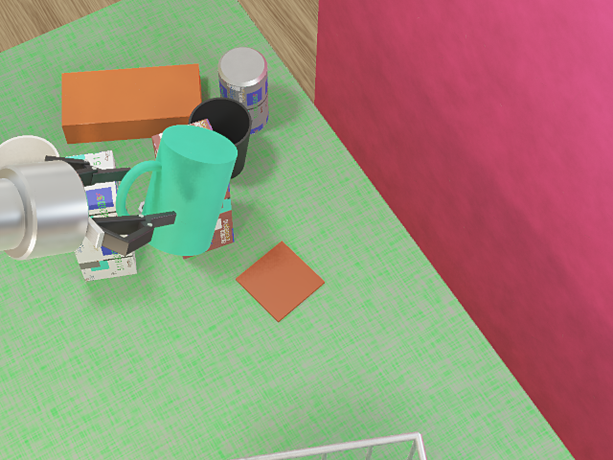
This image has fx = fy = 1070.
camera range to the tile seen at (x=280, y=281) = 1.40m
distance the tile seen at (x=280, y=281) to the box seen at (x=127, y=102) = 0.33m
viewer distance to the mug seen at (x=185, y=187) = 1.02m
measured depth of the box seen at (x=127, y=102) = 1.48m
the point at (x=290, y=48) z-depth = 2.48m
